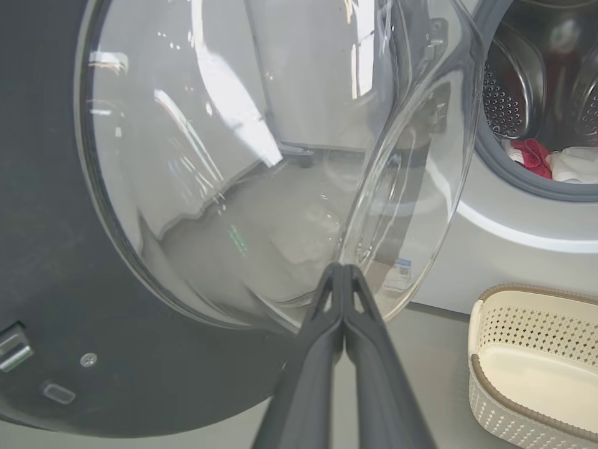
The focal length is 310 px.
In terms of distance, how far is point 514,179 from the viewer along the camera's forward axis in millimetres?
398

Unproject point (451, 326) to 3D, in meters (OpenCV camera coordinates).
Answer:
(0.300, 0.201, 0.564)

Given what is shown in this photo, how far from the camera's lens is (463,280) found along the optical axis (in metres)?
0.507

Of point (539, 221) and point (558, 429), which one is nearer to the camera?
point (558, 429)

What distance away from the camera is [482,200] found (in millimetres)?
427

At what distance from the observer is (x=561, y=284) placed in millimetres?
414

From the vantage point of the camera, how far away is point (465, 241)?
1.544ft

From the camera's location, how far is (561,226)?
1.273 ft

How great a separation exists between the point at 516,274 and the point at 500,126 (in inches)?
9.06

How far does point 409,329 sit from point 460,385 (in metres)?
0.130

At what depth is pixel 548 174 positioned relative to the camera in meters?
0.388

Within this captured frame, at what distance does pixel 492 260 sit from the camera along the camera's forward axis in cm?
45.9

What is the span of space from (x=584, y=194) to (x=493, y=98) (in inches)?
7.00

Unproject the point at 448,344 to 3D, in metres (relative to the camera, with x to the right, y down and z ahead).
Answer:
(0.278, 0.225, 0.534)

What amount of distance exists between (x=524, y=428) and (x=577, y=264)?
0.245m

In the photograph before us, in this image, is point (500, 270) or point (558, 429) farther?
point (500, 270)

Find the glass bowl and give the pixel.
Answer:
(238, 163)
